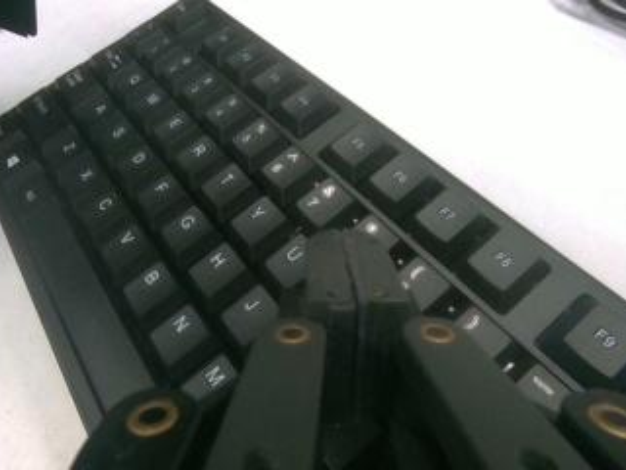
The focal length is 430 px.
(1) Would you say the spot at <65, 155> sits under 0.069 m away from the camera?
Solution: No.
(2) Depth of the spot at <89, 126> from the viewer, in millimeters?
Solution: Roughly 169 mm.
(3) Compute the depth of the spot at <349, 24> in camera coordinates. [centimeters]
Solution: Roughly 20.8 cm.
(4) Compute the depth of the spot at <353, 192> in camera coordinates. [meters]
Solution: Roughly 0.133 m.
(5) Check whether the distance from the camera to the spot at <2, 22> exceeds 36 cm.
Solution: No.
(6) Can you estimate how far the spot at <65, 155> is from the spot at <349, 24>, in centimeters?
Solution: Roughly 14.3 cm.
